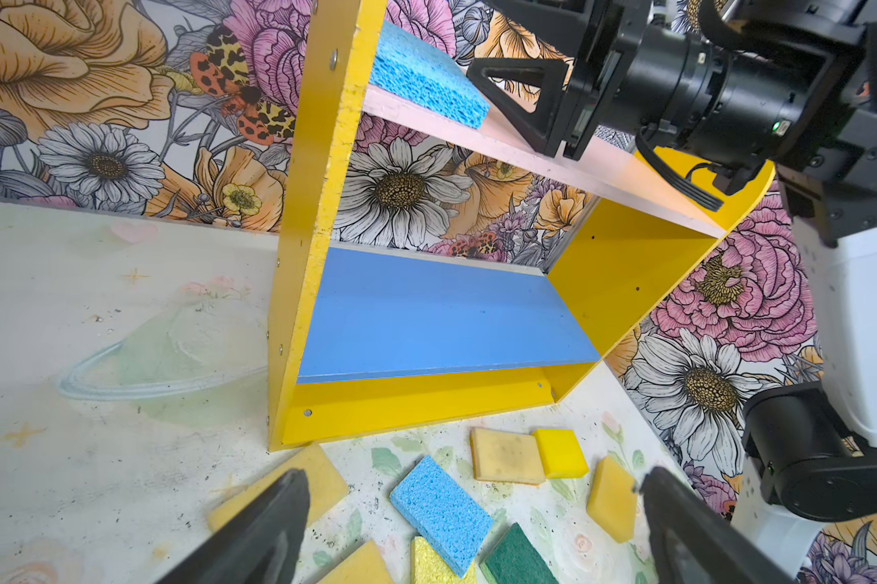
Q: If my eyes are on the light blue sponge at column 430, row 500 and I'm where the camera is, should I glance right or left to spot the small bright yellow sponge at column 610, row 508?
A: right
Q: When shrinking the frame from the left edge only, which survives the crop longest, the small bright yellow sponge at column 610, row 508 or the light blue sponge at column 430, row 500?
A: the small bright yellow sponge
